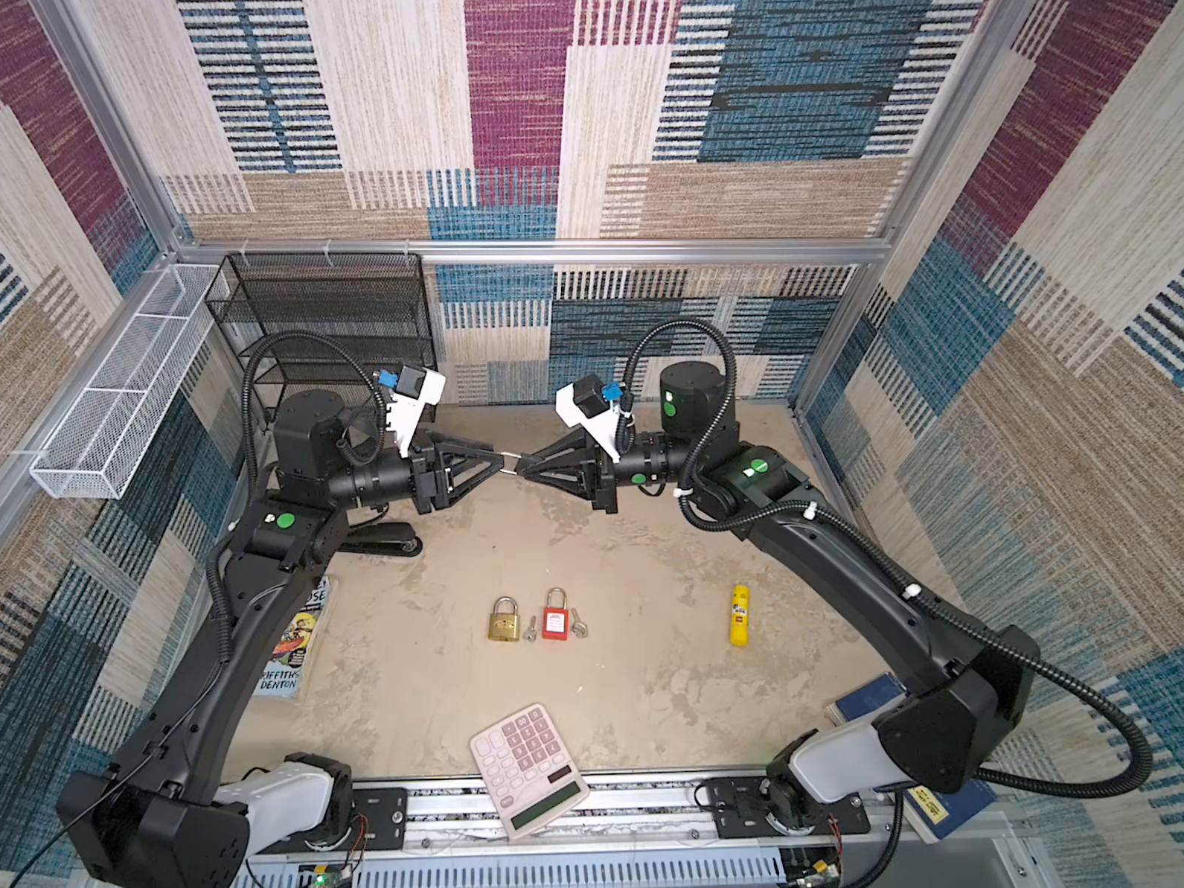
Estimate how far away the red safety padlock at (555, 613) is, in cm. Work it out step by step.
True size ≈ 9.3 cm
Endpoints: (555, 585), (555, 641)
Apparent size = 641 − 585 = 56 px
Focal length ≈ 560 px
Depth = focal length × true size ÷ apparent size = 560 × 9.3 ÷ 56 = 93.0 cm
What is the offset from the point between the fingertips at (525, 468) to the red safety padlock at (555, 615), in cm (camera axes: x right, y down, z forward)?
5.5, 23.9, 26.0
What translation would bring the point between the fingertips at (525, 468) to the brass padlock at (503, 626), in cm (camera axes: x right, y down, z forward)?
-2.8, 25.4, 25.7
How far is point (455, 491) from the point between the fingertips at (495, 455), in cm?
6.9
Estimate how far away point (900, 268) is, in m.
0.970
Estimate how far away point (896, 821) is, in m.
0.722
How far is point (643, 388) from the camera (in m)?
1.264
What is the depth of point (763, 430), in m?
1.206
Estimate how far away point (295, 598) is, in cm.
48.9
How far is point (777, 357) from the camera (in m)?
1.205
